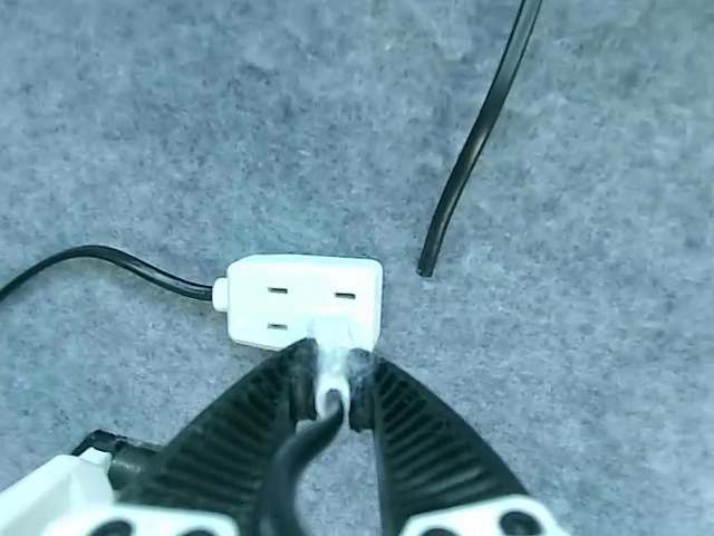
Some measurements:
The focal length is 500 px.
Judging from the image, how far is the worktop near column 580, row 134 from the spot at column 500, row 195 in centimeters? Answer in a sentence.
The spot at column 500, row 195 lies at a distance from the worktop near column 580, row 134 of about 2.9 cm.
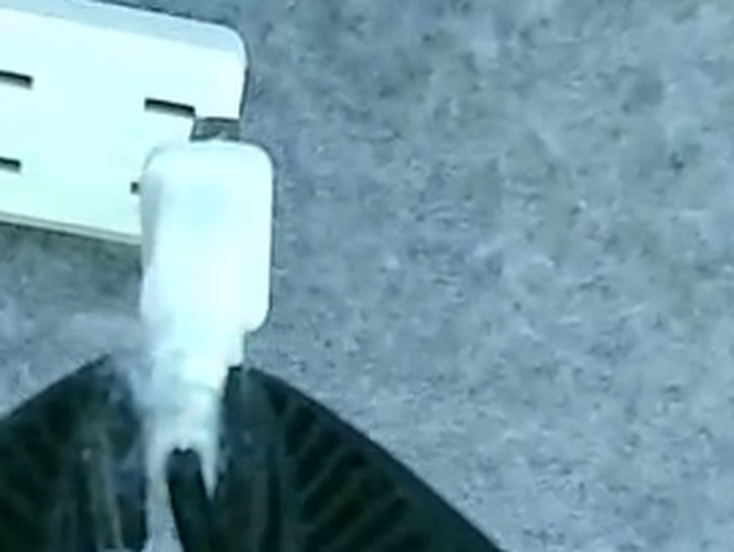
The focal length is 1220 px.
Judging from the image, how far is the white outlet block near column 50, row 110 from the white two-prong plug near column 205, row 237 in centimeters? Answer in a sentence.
The white two-prong plug near column 205, row 237 lies at a distance from the white outlet block near column 50, row 110 of about 4.3 cm.
